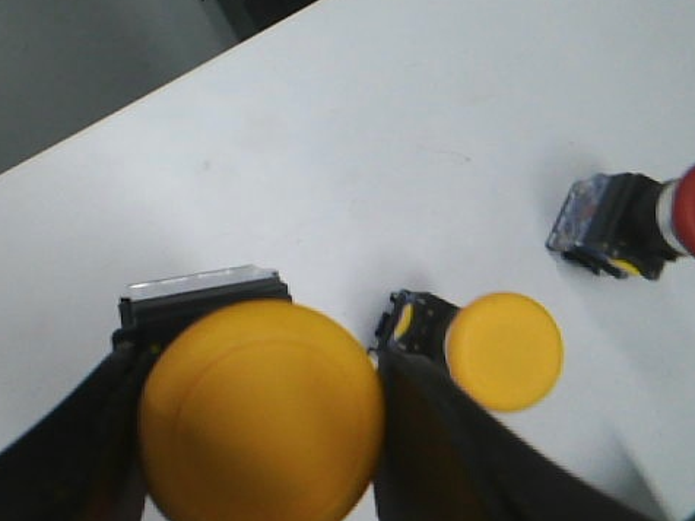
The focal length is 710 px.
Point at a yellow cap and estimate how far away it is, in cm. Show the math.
Position in the image: (262, 402)
Edges: (140, 427), (381, 427)
Apparent size = 381 − 140 = 241 px
True size ≈ 3.7 cm
Distance = focal length × true size ÷ apparent size = 710 × 3.7 ÷ 241 = 10.9 cm
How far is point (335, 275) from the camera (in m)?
0.291
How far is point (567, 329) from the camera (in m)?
0.310
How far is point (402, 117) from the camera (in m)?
0.301
